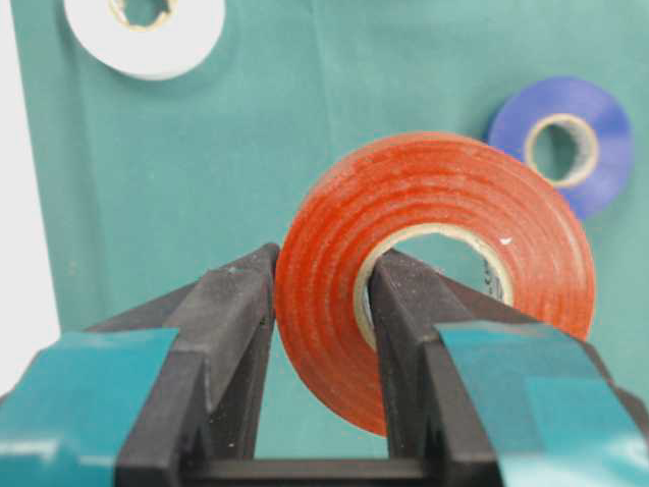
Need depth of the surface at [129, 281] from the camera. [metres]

0.354

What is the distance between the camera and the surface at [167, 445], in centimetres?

6.7

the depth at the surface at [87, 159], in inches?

13.8

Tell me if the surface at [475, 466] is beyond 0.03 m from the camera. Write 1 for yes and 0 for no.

1

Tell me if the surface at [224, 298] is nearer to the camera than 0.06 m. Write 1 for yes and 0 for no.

0

